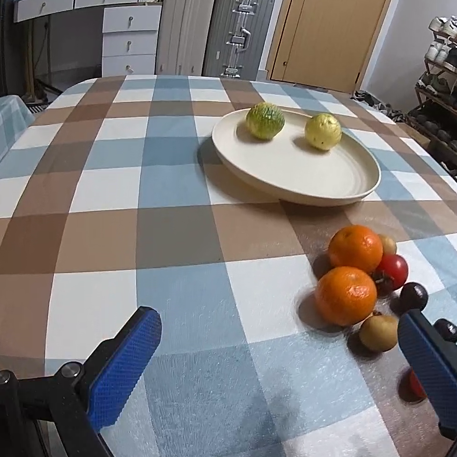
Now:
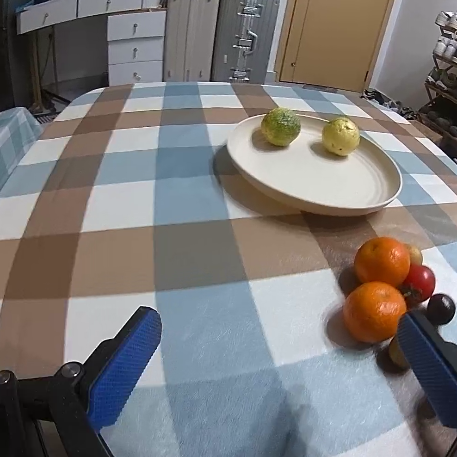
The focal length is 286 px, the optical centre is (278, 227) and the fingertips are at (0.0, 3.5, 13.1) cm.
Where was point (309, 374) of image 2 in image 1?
[280, 353]
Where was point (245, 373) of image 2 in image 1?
[218, 348]
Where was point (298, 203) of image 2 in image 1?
[277, 192]
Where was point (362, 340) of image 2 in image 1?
[332, 322]
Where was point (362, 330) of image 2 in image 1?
[333, 312]
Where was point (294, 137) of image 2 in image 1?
[277, 131]
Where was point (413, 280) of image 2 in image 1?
[385, 268]
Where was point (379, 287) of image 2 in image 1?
[350, 271]
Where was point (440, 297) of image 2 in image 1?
[413, 285]
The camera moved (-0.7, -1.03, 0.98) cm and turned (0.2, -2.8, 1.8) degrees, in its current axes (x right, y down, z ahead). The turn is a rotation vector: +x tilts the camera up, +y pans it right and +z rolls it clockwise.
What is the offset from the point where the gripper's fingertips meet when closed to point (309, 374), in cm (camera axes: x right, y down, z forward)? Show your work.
Same point in image 1: (280, 353)
Lens distortion: too large to triangulate
Depth by eye ≈ 15.6 cm
Right of the camera ≈ 1.9 cm
Down from the camera ≈ 8.9 cm
Offset = (right, down, depth) − fingertips = (1.9, 8.9, 15.6) − (0.0, 3.5, 13.1) = (1.9, 5.4, 2.5) cm
Would the fingertips close on that exact spot? no
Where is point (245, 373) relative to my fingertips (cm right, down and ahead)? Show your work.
Same point in image 1: (218, 348)
Lens distortion: too large to triangulate
Depth by eye ≈ 15.0 cm
Right of the camera ≈ -1.9 cm
Down from the camera ≈ 8.5 cm
Offset = (right, down, depth) − fingertips = (-1.9, 8.5, 15.0) − (0.0, 3.5, 13.1) = (-1.9, 5.0, 1.9) cm
Would the fingertips close on that exact spot? no
